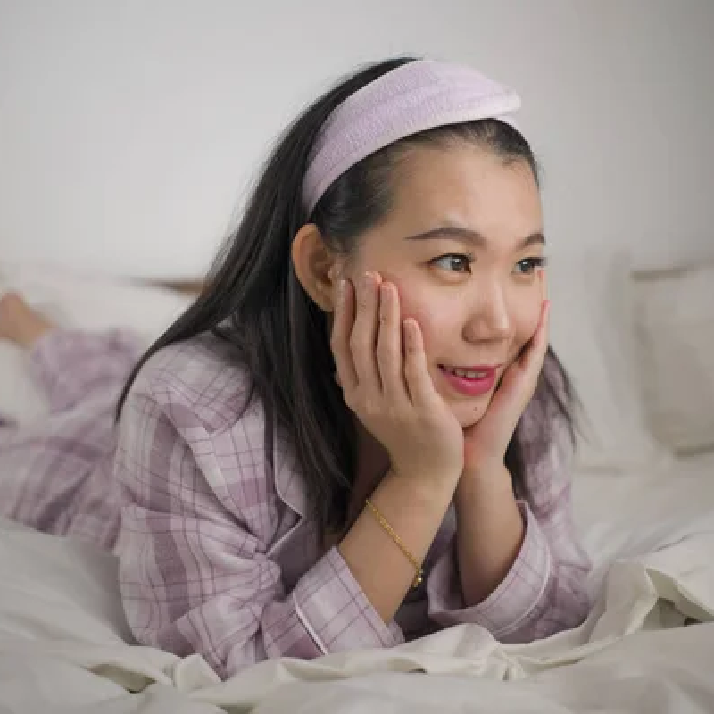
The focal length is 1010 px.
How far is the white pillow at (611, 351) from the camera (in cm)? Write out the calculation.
Edge pixels: (583, 252), (627, 472)
Actual size ~ 37.3 cm
Size in the image = sqrt((627 - 583)**2 + (472 - 252)**2) = 224 px
Distance from the camera = focal length * actual size / size in the image = 1010 * 37.3 / 224 = 168.2 cm
